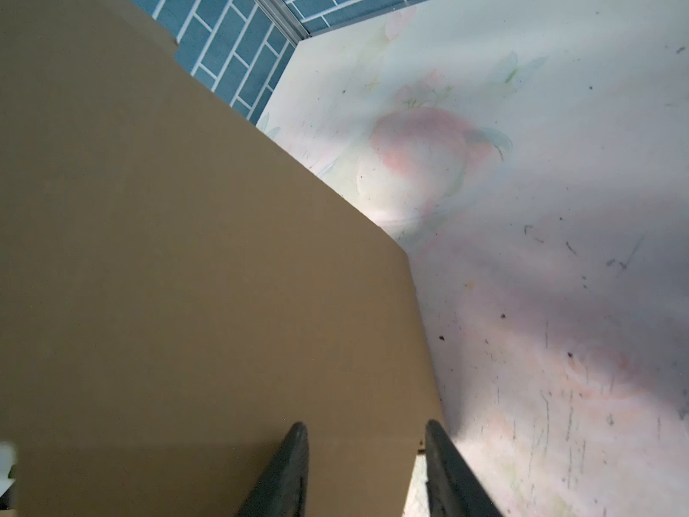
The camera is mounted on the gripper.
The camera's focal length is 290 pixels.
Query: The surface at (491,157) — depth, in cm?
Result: approximately 25 cm
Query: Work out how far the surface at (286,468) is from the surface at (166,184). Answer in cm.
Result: approximately 9 cm
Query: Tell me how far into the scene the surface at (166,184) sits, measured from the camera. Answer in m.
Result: approximately 0.10 m
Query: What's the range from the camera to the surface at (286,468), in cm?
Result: approximately 7 cm
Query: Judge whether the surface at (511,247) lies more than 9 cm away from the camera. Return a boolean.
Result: true
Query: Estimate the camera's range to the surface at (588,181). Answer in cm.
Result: approximately 19 cm
